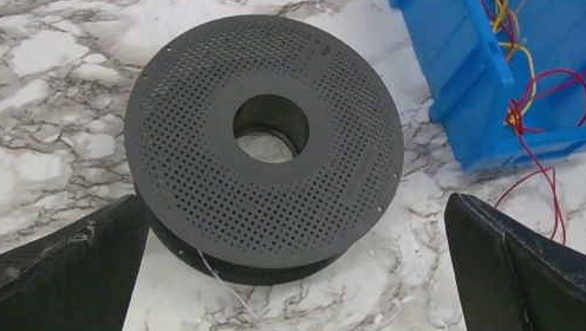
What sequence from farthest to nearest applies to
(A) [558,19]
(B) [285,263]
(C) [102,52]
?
(A) [558,19] → (C) [102,52] → (B) [285,263]

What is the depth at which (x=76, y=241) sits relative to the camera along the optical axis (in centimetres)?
10.8

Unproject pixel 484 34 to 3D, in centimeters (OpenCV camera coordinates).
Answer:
(14.7, -10.0, 37.8)

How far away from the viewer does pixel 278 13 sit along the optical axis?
1.607 ft

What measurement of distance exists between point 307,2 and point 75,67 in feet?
0.732

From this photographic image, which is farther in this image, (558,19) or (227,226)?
(558,19)

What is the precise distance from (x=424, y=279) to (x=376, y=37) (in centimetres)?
23.8

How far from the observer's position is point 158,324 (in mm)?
364

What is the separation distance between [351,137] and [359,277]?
11.2cm

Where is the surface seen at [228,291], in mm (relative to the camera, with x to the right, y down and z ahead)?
(-46, 91, 381)

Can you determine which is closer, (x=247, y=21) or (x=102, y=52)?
(x=247, y=21)

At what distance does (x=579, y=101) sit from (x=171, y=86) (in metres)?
0.371

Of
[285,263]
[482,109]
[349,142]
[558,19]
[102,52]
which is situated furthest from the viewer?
[558,19]

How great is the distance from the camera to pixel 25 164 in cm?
39.0

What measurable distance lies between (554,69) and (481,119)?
153 mm

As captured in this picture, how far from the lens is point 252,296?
0.382m

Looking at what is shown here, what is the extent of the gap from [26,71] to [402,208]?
0.327 m

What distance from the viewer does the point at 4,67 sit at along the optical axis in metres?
0.417

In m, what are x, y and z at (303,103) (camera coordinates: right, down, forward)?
(0.008, -0.046, 0.378)

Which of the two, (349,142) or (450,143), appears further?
(450,143)

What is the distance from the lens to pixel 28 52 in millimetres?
427

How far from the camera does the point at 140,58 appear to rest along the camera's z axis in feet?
1.453

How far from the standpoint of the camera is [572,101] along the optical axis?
1.551 feet
